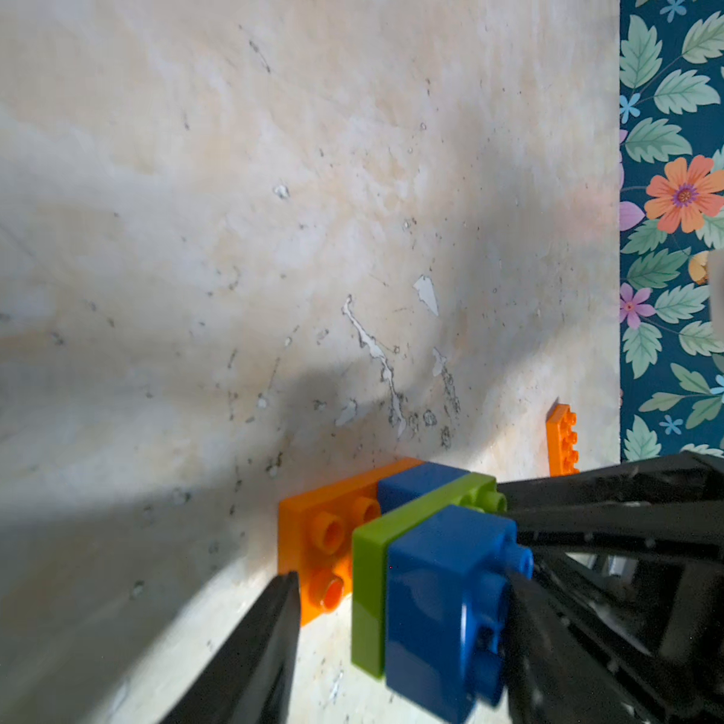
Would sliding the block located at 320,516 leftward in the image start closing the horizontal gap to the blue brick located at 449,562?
No.
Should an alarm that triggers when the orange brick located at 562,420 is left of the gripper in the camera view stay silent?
Yes.
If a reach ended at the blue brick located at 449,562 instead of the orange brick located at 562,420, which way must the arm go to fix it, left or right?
Right.
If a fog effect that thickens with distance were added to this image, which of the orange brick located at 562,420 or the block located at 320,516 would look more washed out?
The orange brick.
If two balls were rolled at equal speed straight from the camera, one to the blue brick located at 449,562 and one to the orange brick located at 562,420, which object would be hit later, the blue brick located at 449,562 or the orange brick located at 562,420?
The orange brick.
